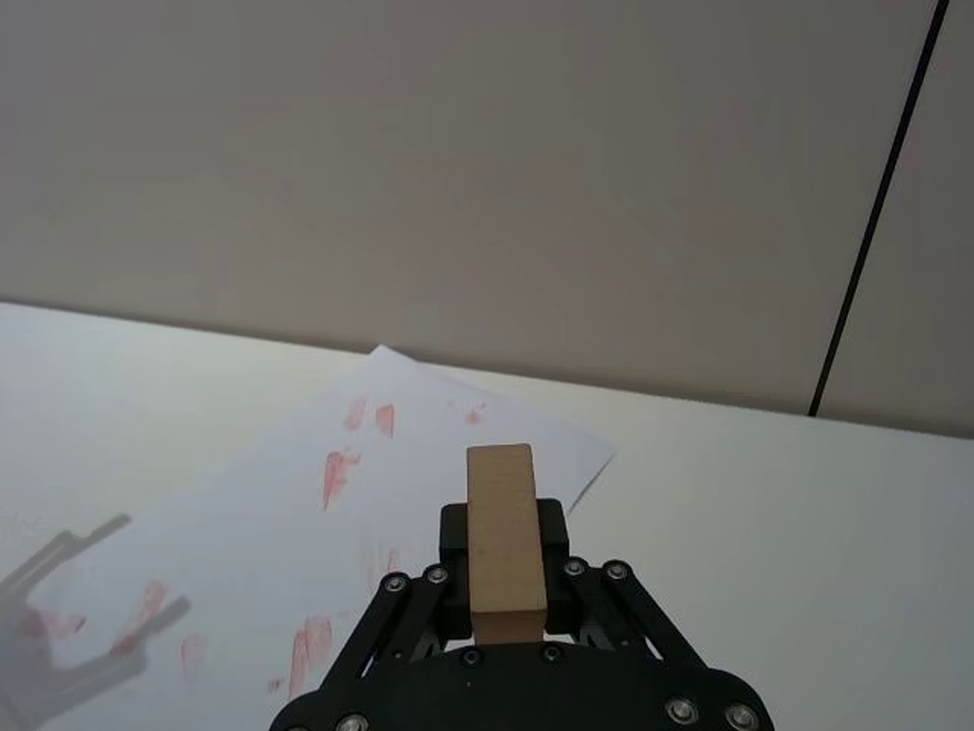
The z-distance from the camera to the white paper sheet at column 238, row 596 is 31.6 centimetres.
